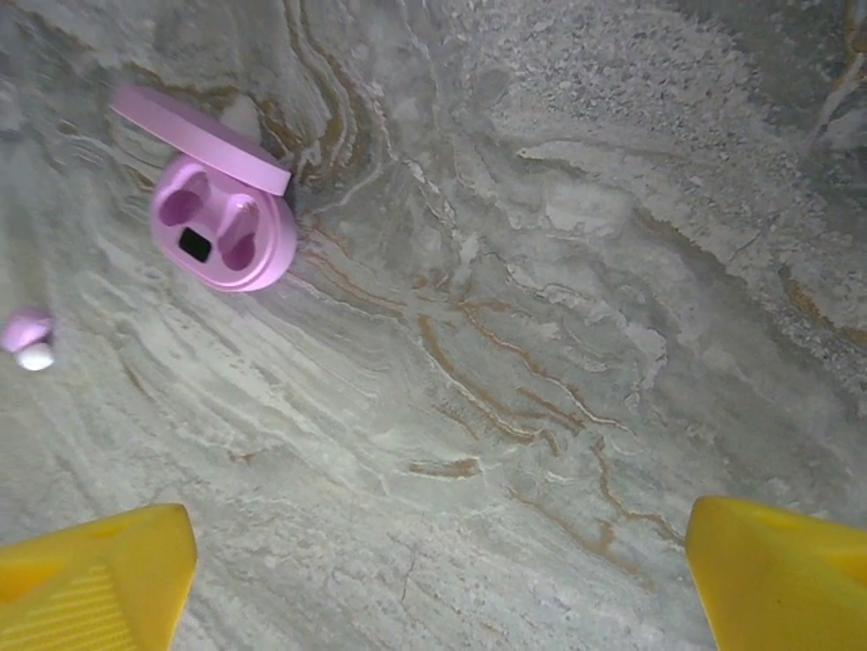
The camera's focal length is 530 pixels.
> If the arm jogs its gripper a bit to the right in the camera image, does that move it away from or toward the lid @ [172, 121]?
Away from.
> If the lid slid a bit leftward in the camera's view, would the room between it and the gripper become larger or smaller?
Larger.
